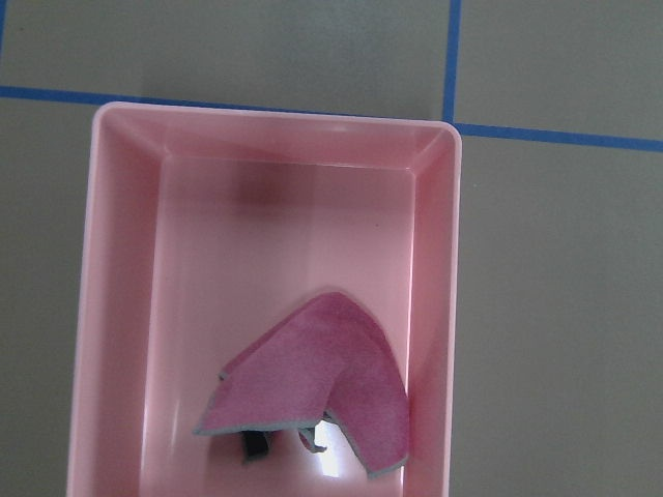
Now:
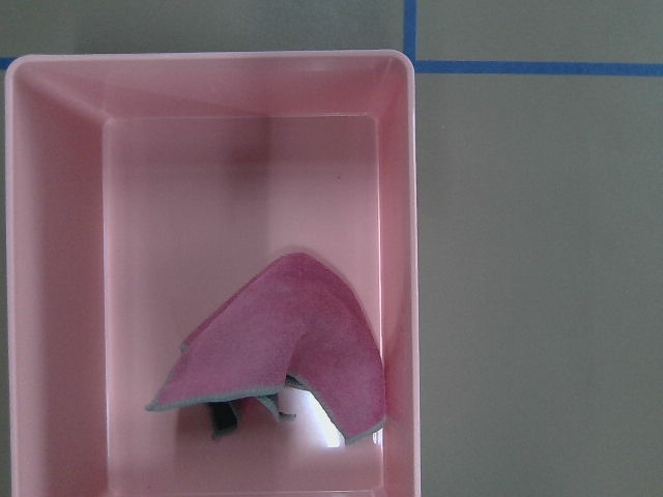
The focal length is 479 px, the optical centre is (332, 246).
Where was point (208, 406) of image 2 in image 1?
[239, 431]
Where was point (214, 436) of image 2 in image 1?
[245, 461]
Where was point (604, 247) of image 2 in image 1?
[618, 306]
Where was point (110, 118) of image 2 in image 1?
[168, 155]
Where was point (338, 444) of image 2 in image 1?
[360, 477]
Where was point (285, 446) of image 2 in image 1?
[309, 475]
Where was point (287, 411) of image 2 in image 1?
[313, 441]
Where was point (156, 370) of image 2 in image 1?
[193, 393]
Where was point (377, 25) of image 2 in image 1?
[420, 88]
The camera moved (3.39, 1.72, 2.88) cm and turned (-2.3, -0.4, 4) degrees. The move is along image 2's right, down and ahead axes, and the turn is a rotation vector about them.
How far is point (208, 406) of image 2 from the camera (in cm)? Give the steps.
In image 1: (239, 431)
Lens distortion: small
Corrected for the turn = (239, 431) rotated by (2.3, 0.4, -4) degrees = (256, 415)
Parallax in x = 256 − 208 = 48 px
Pixels from centre = 256 − 332 = -76 px
Depth = (focal length × move right − pixels from centre × move ahead) ÷ parallax = (479 × 3.39 − (-76) × 2.88) ÷ 48 = (1623.81 − (-218.88)) ÷ 48 = 1842.69 ÷ 48 = 38.4 cm
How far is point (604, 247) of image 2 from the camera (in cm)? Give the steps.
In image 1: (618, 306)
Lens distortion: small
Corrected for the turn = (618, 306) rotated by (2.3, 0.4, -4) degrees = (624, 267)
Parallax in x = 624 − 604 = 20 px
Pixels from centre = 624 − 332 = 292 px
Depth = (focal length × move right − pixels from centre × move ahead) ÷ parallax = (479 × 3.39 − 292 × 2.88) ÷ 20 = (1623.81 − 840.96) ÷ 20 = 782.85 ÷ 20 = 39.1 cm
